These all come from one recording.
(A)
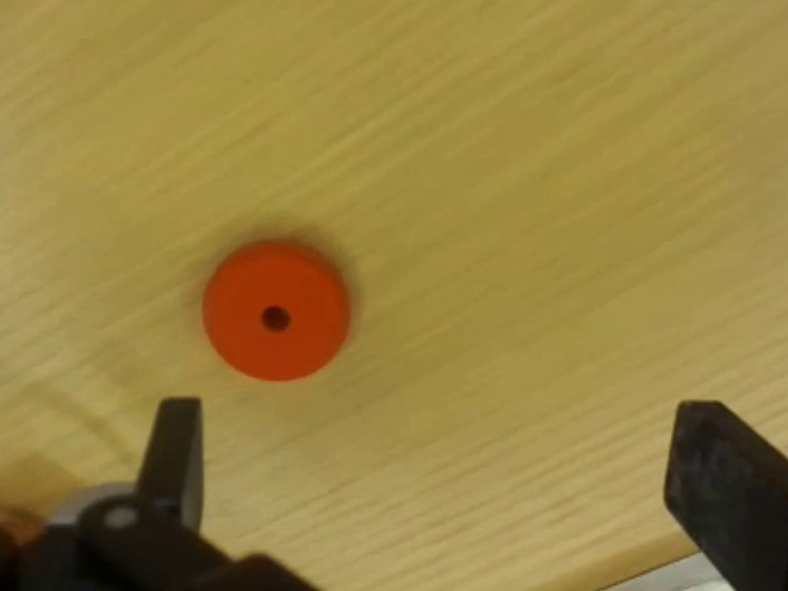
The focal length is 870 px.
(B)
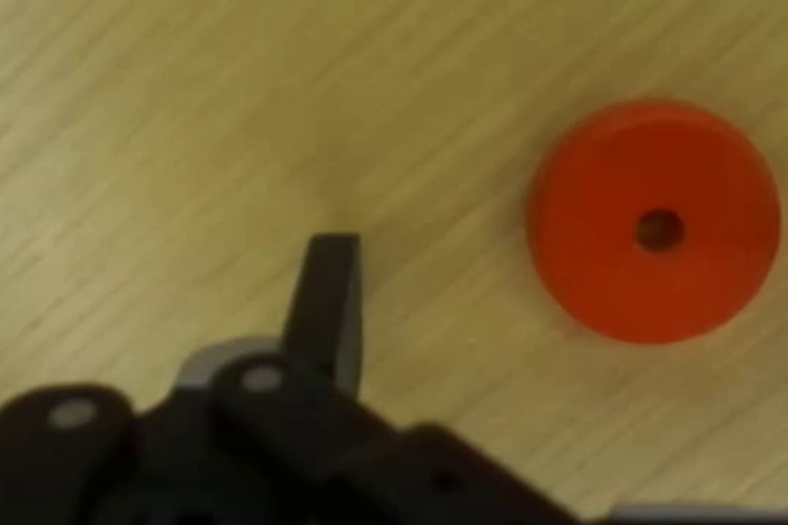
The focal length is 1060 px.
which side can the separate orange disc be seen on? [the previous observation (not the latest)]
left
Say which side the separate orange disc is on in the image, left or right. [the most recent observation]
right
